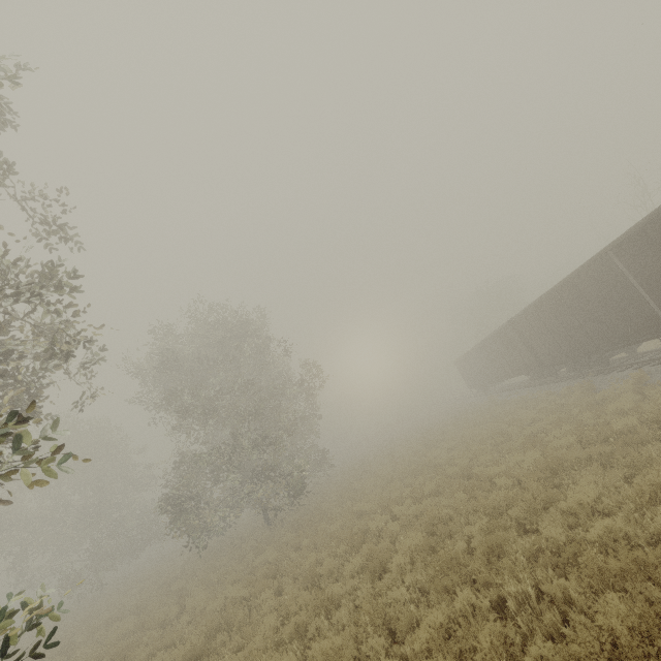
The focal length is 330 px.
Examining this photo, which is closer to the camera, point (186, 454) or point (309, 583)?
point (309, 583)

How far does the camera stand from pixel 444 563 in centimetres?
669

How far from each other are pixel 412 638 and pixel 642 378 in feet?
43.8

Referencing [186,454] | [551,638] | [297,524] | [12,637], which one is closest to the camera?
[12,637]

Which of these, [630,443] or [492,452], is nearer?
[630,443]

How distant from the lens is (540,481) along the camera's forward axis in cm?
827

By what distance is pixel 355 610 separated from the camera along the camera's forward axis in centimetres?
707

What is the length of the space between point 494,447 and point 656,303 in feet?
26.4

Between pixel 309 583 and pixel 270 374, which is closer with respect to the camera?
pixel 309 583

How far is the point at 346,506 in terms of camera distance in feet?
53.5

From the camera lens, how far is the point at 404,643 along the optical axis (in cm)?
582

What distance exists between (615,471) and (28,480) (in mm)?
10079

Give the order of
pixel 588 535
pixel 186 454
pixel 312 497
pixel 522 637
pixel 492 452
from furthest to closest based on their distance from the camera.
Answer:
pixel 312 497 > pixel 186 454 > pixel 492 452 > pixel 588 535 > pixel 522 637

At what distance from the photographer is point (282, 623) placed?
315 inches

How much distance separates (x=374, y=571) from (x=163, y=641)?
724 centimetres

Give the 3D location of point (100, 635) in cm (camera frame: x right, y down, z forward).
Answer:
(-960, 1275, 1380)

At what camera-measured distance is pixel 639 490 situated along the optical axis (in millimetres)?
5711

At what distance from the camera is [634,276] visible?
11.7 m

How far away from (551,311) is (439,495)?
11553 millimetres

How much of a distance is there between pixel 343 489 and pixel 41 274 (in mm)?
20672

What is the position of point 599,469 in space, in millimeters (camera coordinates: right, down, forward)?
(6271, 3238, 7703)
